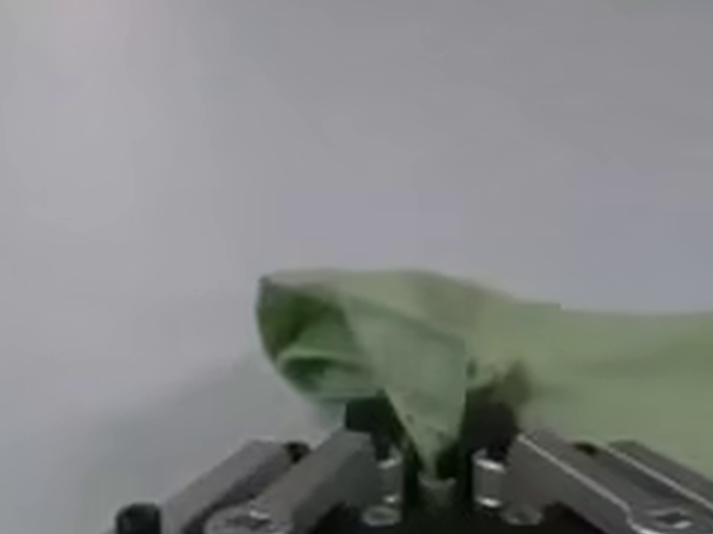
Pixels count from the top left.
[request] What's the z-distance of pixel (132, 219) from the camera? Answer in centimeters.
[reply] 32.3 centimeters
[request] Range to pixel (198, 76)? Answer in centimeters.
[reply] 41.5 centimeters
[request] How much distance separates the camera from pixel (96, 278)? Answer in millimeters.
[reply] 297 millimeters
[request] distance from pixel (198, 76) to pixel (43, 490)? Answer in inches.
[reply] 9.0 inches
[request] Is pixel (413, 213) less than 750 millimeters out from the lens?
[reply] yes
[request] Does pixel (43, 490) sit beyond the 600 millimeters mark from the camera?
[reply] no
